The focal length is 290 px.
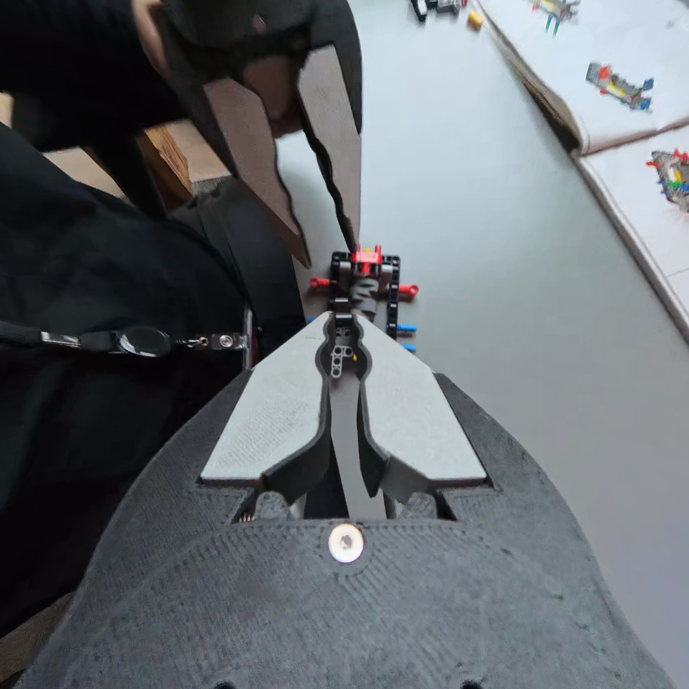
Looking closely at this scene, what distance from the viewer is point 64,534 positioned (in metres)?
0.18

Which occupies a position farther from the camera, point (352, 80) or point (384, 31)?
point (384, 31)

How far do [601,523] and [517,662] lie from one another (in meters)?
0.24

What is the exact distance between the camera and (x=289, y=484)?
0.222 ft

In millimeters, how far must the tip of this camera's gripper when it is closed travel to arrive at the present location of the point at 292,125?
147

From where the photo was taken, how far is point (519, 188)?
26.2 cm

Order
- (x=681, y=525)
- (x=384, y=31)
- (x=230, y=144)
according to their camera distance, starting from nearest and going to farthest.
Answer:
(x=230, y=144), (x=681, y=525), (x=384, y=31)

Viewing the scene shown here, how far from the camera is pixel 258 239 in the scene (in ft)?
0.95

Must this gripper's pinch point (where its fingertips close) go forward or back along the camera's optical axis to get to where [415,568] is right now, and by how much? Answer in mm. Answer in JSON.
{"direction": "back", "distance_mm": 106}

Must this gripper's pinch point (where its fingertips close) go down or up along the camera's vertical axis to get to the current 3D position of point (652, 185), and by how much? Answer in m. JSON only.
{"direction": "up", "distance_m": 0.126}

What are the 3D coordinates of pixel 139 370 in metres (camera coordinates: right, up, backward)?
(-0.142, -0.018, -0.200)

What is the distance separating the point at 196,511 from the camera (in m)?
0.06

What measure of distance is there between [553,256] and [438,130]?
16.0cm

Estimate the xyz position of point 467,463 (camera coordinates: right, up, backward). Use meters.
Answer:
(0.029, -0.028, -0.068)

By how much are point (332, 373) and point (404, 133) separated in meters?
0.24

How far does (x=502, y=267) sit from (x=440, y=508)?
0.785ft

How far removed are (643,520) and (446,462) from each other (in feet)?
0.81

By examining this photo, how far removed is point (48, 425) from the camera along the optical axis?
16.2cm

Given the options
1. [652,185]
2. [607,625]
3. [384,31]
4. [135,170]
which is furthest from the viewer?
[135,170]

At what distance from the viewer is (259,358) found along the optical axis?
26.5 centimetres

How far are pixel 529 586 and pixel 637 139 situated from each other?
0.40 meters

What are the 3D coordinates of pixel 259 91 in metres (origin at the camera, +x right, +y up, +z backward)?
(-0.050, 0.149, -0.171)

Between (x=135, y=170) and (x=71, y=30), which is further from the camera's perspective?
(x=135, y=170)

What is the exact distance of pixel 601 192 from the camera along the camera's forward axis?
255 millimetres

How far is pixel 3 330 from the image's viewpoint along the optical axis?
0.472ft

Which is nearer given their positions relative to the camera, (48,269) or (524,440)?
(48,269)

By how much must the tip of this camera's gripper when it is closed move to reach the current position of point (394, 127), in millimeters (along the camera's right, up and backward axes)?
(48, 196, -127)
